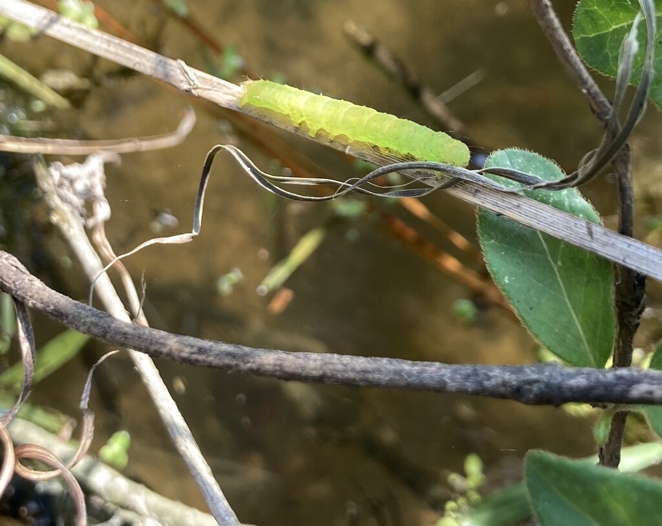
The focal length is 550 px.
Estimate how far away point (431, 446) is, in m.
0.11
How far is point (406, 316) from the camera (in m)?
0.11
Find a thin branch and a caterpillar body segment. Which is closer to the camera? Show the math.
Thin branch: pixel (404, 77), depth: about 11.4 cm
Caterpillar body segment: pixel (354, 123), depth: about 6.8 cm
Comparison: 6.8 < 11.4
Closer to the camera: caterpillar body segment
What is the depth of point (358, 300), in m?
0.11
